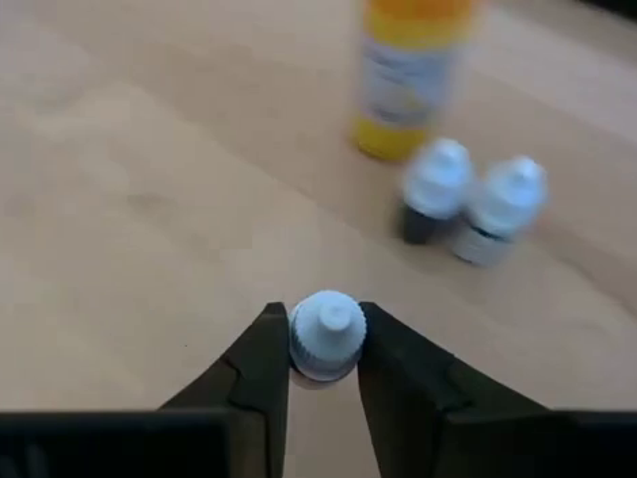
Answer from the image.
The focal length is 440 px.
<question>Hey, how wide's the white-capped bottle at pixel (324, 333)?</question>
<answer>Best guess: 15 mm.</answer>
